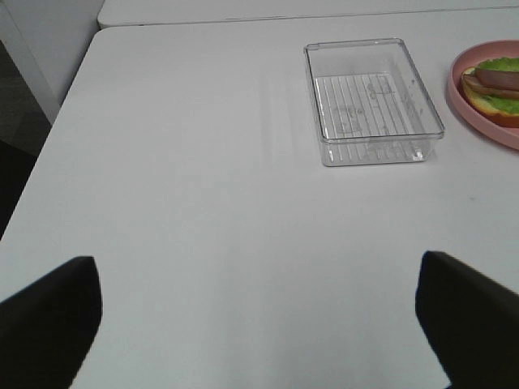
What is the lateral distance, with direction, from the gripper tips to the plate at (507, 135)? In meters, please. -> 0.288 meters to the right, roughly.
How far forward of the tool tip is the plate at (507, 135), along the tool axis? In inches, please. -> The plate at (507, 135): 13.4 inches.
